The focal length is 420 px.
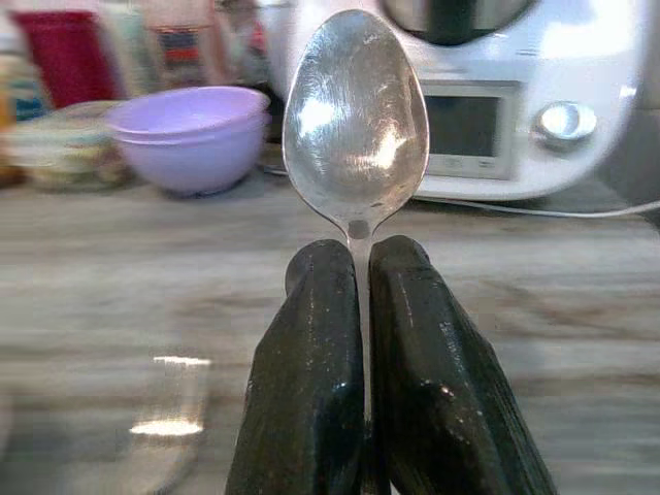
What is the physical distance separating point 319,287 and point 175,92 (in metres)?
0.426

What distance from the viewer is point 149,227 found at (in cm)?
35.1

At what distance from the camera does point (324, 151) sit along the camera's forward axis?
11.9 cm

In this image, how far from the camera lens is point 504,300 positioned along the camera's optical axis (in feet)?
0.821

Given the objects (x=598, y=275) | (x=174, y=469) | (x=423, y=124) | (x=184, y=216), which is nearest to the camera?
(x=423, y=124)

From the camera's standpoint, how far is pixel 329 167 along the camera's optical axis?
118 mm

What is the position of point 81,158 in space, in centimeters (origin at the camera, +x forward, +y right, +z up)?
(39.9, -23.5, 7.9)

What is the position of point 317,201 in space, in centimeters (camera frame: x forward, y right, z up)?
(11.8, -0.3, 1.1)

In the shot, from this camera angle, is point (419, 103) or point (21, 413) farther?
point (21, 413)

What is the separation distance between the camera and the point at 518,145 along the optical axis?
0.322 m

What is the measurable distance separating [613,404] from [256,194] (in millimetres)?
309

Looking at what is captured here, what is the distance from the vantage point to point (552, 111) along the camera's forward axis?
1.036ft

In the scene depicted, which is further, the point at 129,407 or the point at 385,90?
the point at 129,407

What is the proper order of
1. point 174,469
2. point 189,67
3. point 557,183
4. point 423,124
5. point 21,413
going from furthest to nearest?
point 189,67 > point 557,183 > point 21,413 > point 174,469 > point 423,124

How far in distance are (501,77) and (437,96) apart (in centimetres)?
5.1

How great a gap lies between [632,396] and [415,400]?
188 mm

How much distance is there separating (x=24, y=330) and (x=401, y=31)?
1.167ft

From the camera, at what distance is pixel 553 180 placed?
1.030 ft

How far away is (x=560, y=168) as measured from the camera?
313mm

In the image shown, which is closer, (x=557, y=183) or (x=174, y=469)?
(x=174, y=469)

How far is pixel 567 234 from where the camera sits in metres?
0.310

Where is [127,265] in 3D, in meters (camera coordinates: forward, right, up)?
(0.300, -0.144, -0.018)

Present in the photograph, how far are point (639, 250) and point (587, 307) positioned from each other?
0.289 ft
